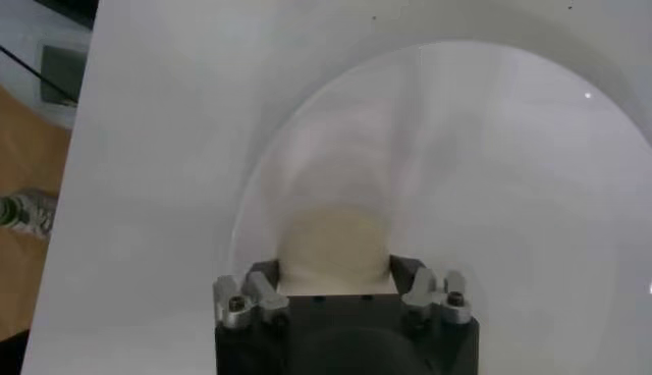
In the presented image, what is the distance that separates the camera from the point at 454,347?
0.138m

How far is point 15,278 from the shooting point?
3.200 ft

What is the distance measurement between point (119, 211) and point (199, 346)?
0.116 metres

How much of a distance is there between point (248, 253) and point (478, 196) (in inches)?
6.74

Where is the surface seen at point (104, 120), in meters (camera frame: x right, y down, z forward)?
(-0.166, -0.054, 0.246)

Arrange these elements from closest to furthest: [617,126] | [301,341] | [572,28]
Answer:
[301,341], [617,126], [572,28]

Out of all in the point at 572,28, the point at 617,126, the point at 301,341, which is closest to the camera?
the point at 301,341

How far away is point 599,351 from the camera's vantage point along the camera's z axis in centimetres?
25.0

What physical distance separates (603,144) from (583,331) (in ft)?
0.461

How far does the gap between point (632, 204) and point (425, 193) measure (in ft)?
0.494

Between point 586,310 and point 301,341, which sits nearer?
point 301,341

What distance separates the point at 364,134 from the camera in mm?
235

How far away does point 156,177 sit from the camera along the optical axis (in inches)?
9.74

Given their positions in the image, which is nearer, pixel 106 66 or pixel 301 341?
pixel 301 341

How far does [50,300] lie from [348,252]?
0.222m

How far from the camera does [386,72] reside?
0.744 ft

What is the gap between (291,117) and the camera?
0.733ft

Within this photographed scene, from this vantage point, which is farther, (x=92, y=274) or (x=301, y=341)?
(x=92, y=274)

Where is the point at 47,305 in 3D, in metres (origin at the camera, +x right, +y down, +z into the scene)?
(-0.207, 0.082, 0.244)

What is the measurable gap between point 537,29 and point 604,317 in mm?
225

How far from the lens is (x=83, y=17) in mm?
660

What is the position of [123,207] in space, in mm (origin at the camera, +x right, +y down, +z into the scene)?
(-151, 10, 246)

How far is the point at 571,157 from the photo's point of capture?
243 millimetres
